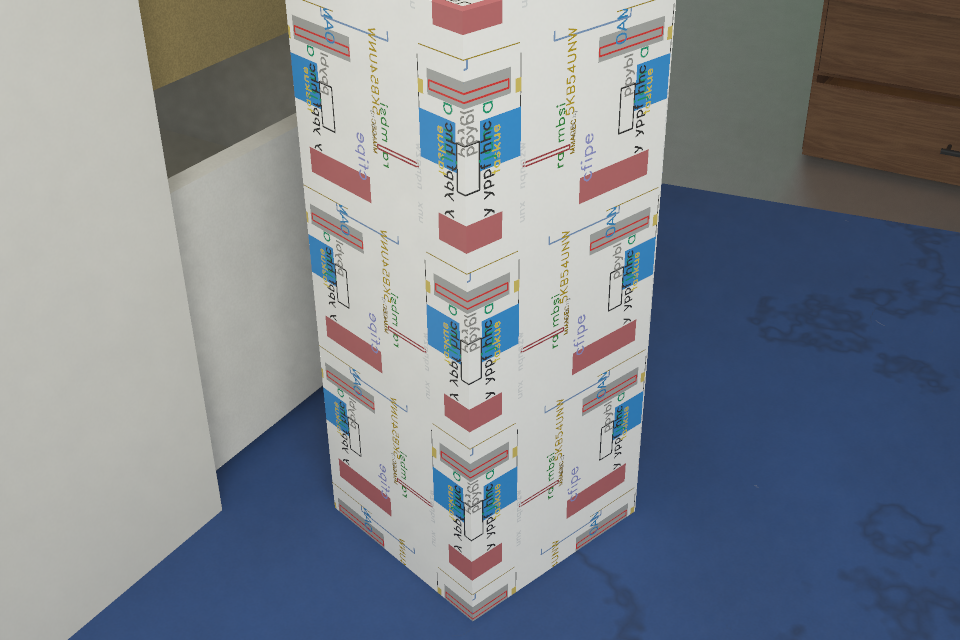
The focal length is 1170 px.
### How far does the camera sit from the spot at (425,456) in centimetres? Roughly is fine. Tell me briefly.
The depth of the spot at (425,456) is 33 cm.

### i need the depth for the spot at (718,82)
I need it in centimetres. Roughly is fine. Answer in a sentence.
Relative to the camera, the spot at (718,82) sits at a depth of 271 cm.

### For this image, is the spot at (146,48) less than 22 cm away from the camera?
Nope.

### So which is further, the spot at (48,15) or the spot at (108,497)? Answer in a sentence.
Comparing the spot at (48,15) with the spot at (108,497), the object at greater depth is the spot at (108,497).

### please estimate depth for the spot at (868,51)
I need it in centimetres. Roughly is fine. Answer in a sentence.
The distance from the camera to the spot at (868,51) is 221 cm.

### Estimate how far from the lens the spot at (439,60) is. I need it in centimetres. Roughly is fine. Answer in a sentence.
The camera is separated from the spot at (439,60) by 26 cm.

